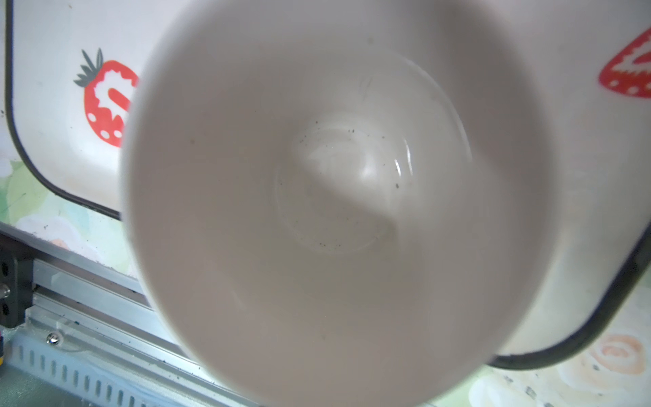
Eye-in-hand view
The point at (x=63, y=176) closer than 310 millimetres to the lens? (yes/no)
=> yes
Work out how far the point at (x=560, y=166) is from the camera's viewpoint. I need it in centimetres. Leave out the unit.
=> 11.7
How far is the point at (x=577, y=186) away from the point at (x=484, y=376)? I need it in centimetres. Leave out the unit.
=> 12.0
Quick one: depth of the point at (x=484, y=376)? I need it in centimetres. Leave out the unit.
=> 15.0
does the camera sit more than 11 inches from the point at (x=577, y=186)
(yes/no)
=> no
